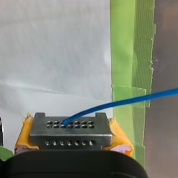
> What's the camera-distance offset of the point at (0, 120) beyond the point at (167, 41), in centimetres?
24.4 cm
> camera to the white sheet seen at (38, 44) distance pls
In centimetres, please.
29.3 cm
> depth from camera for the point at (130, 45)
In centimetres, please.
23.4 cm
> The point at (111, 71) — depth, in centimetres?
26.0 cm
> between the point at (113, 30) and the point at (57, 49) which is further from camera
the point at (57, 49)
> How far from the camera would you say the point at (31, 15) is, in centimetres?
27.1 cm
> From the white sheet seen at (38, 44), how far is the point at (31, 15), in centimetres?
3.9 cm
